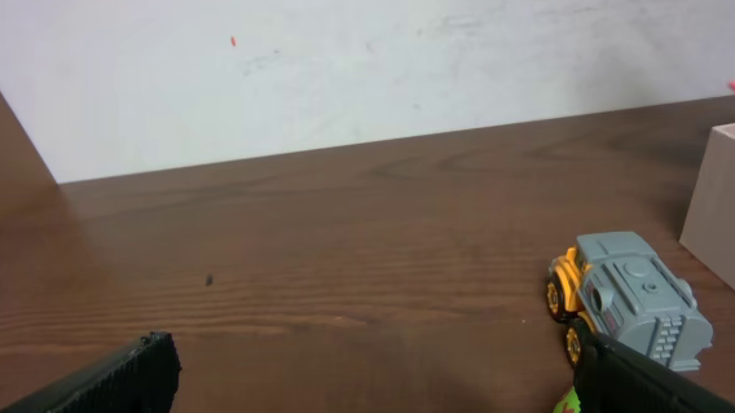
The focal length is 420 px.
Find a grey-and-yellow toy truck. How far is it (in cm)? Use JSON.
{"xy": [617, 295], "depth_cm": 22.6}
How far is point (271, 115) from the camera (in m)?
0.586
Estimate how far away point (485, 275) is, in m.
0.346
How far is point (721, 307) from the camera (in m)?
0.286
